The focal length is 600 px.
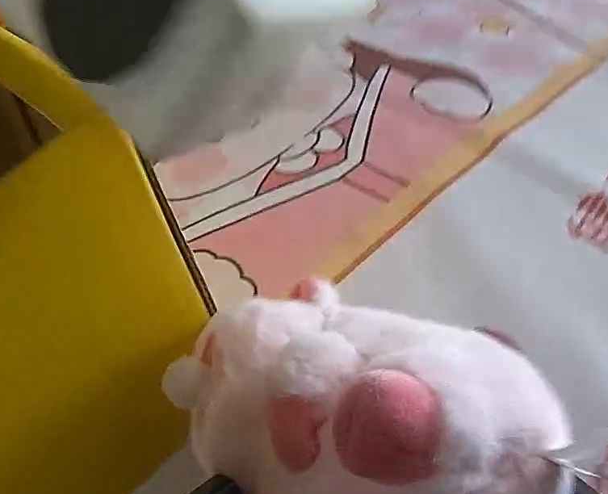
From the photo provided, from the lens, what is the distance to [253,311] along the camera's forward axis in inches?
5.56

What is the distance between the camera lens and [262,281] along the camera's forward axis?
0.773 feet

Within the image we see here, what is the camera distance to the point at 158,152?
0.085 meters

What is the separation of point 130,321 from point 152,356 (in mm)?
16

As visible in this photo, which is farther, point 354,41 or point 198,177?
point 354,41

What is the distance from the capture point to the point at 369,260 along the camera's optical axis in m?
0.234

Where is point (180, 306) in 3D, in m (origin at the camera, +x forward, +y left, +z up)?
(0.161, 0.034, -0.015)

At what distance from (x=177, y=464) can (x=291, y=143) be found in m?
0.166

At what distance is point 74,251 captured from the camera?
0.421ft

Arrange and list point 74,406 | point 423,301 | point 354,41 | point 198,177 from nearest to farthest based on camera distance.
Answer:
point 74,406
point 423,301
point 198,177
point 354,41

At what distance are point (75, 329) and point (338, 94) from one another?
0.219 m

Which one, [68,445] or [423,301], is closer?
[68,445]

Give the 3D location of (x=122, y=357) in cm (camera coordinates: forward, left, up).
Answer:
(15.3, 4.9, -2.8)

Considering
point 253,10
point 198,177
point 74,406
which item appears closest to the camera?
point 253,10

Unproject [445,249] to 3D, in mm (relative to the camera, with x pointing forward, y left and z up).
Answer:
(231, -55, 0)

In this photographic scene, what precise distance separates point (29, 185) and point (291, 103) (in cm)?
22.0

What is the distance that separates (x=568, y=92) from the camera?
0.294m

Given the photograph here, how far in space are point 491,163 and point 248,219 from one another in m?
0.111

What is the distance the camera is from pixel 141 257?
14.3cm

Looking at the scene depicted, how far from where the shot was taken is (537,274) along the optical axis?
0.215 metres

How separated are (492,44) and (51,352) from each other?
30.2cm

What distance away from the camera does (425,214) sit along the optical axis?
0.805 feet

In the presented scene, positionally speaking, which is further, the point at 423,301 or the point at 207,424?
the point at 423,301
